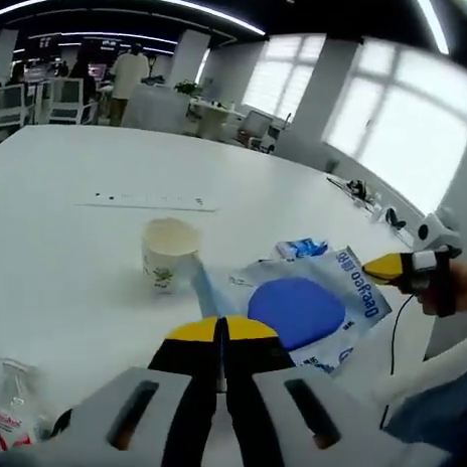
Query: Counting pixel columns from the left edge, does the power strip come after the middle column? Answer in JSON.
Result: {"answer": "no"}
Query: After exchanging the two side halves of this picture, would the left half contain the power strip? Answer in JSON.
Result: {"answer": "no"}
